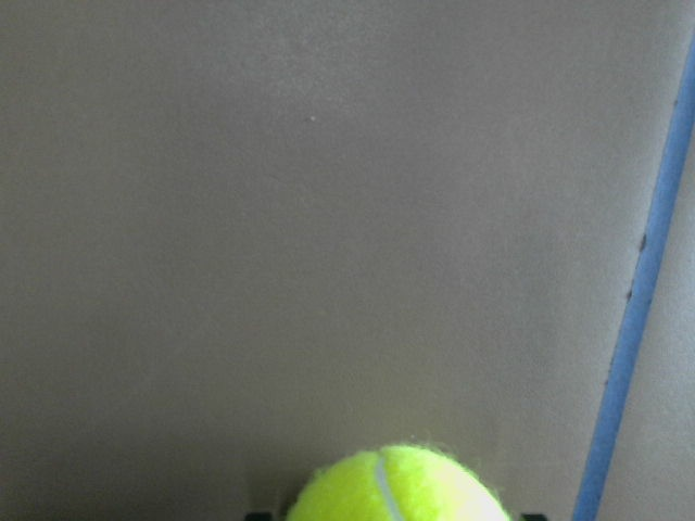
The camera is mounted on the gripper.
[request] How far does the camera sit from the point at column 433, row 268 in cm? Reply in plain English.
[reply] About 17.3 centimetres.
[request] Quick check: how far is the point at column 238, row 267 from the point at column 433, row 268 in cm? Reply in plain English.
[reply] Close to 6.6 centimetres.
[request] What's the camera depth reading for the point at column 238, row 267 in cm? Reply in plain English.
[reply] Looks like 16.0 centimetres.
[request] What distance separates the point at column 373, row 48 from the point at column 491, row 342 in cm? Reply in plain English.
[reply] Looks like 10.9 centimetres.
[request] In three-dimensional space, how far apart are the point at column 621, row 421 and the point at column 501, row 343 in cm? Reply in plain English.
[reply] It's about 5.9 centimetres.
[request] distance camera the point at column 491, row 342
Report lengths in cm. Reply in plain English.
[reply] The camera is 17.8 centimetres from the point at column 491, row 342.
